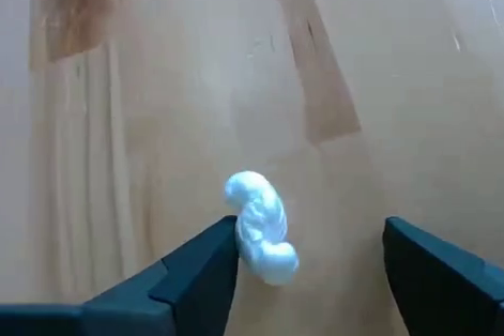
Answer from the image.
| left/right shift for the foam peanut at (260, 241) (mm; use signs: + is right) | -19 |
